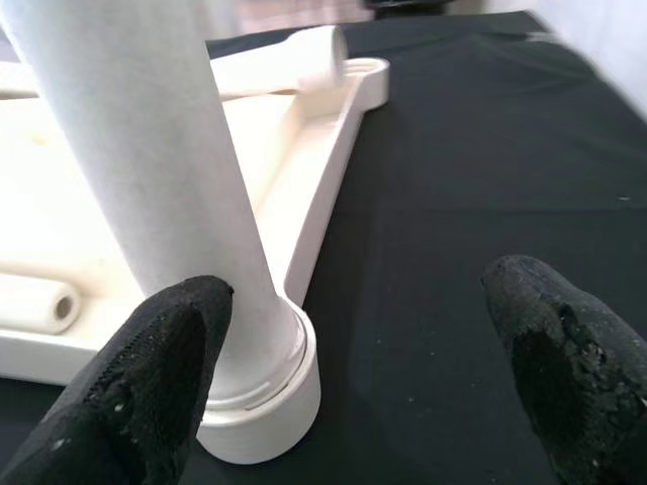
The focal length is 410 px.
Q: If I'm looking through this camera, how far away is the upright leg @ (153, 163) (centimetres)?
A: About 8.7cm.
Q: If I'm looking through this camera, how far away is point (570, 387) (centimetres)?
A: About 6.7cm.
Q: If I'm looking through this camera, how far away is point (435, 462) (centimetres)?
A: About 14.9cm.
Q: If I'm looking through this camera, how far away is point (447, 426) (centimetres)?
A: About 15.8cm.
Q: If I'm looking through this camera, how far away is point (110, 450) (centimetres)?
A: About 5.7cm.
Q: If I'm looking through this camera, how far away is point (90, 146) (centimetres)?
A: About 8.6cm.
